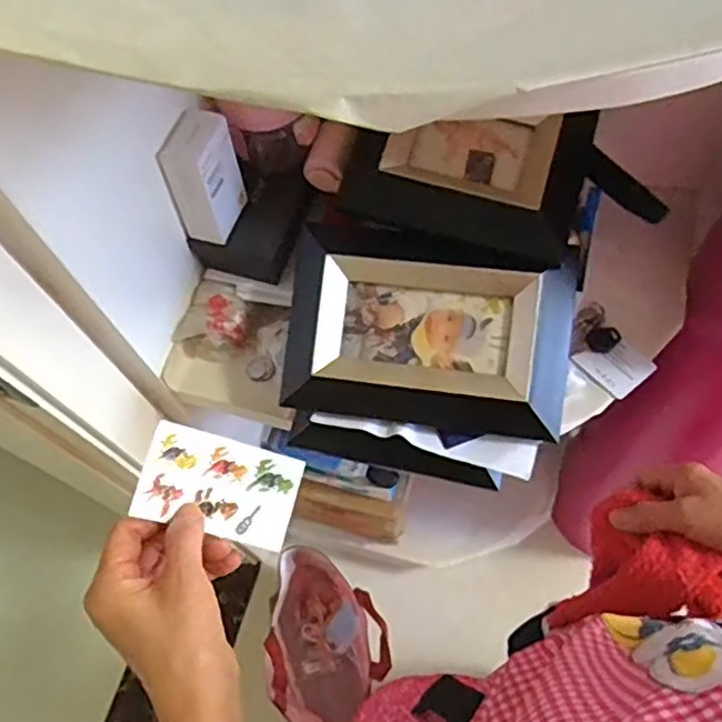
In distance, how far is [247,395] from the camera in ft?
2.268

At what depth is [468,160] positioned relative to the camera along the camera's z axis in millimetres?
614

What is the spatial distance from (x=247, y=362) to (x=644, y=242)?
447mm

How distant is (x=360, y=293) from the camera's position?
0.630 m

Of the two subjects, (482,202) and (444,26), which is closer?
(444,26)

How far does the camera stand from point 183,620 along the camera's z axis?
35.0 centimetres

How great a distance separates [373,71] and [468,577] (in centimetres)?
122.2

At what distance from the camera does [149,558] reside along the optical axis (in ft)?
1.290

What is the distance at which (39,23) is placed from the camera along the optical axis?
1.015 feet

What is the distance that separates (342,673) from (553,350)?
980 millimetres

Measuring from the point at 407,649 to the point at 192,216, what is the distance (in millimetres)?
1036

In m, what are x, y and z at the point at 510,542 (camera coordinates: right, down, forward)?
(0.289, 0.351, 1.324)

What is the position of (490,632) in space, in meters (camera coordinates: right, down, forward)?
(0.256, 0.537, 1.352)

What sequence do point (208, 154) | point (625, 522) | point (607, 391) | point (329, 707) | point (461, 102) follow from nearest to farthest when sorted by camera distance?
point (461, 102) < point (625, 522) < point (208, 154) < point (607, 391) < point (329, 707)

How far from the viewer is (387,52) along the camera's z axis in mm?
295

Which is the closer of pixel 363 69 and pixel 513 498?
pixel 363 69

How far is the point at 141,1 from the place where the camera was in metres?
0.314

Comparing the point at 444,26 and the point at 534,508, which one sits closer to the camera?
the point at 444,26

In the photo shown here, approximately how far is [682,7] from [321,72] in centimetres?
15.9

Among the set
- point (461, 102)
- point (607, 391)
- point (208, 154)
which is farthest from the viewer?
point (607, 391)

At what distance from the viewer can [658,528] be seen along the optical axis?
0.476 meters

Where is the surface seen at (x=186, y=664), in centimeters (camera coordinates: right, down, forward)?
(-8.7, 15.1, 34.0)

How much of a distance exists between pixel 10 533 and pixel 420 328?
1.419 meters
